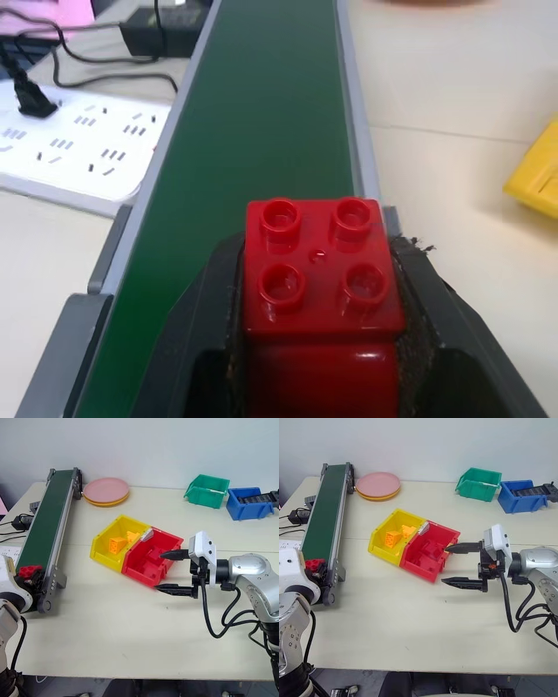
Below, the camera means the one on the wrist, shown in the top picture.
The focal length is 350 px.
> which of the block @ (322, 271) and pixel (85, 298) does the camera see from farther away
Pixel (85, 298) is more distant.
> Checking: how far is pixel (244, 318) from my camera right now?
Its depth is about 7.1 cm.
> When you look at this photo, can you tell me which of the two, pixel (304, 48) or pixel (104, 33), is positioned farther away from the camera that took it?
Pixel (104, 33) is more distant.
